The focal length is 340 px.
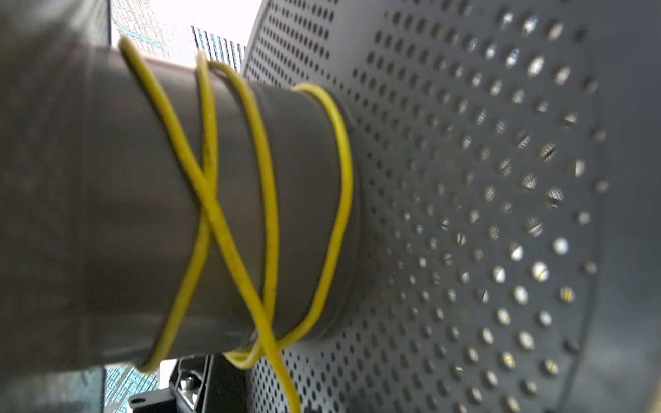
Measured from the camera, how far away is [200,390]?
0.156 metres

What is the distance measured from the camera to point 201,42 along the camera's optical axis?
2.178 feet

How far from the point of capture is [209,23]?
2.030 feet

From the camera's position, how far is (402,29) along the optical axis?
0.289 feet

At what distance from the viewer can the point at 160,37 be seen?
69.5cm

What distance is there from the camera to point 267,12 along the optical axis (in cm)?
14.4

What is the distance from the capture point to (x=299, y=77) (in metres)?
0.124

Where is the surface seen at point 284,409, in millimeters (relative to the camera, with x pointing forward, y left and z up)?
(126, 18, -74)

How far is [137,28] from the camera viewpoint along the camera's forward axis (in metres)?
0.699

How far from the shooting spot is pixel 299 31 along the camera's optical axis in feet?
0.409
